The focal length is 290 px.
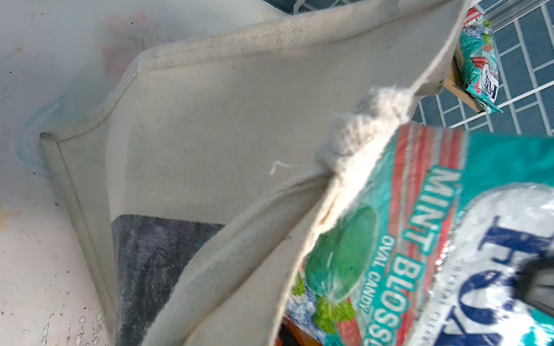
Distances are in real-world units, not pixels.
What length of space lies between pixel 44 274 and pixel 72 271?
2.1 cm

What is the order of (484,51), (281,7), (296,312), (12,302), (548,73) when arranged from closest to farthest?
(296,312), (12,302), (484,51), (281,7), (548,73)

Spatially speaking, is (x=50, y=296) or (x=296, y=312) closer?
(x=296, y=312)

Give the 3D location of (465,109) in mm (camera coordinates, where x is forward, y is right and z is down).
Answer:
(827, 451, -134)

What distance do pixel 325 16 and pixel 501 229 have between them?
0.089 meters

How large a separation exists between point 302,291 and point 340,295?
1.6 centimetres

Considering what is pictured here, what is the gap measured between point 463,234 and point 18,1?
0.390 meters

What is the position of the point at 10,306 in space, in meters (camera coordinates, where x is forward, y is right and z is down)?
(0.188, -0.210, 0.096)

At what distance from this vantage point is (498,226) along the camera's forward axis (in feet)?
0.349

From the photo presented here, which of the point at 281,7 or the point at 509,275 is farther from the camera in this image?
the point at 281,7

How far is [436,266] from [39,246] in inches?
11.02

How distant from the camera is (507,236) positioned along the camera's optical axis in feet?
0.346

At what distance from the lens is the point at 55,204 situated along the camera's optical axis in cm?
23.4

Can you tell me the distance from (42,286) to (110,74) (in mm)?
213

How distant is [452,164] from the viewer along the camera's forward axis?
0.118 meters

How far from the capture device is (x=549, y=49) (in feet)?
2.418

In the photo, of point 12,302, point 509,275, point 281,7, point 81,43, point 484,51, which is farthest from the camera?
point 281,7

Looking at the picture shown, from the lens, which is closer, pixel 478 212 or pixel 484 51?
pixel 478 212

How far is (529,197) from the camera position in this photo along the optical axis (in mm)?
110

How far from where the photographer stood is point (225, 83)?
0.129 metres

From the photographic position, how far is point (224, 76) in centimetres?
13.0

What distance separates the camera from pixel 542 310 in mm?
98

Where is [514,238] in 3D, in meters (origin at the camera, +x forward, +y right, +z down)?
(0.105, 0.076, 0.021)
